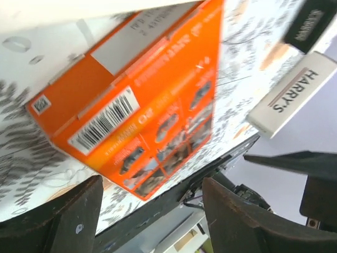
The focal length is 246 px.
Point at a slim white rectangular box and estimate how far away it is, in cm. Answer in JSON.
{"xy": [293, 93], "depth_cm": 42.2}
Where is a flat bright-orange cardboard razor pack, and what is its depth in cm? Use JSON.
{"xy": [146, 113], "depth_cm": 12.9}
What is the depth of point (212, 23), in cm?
11.5
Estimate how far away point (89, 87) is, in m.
0.10
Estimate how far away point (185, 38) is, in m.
0.11
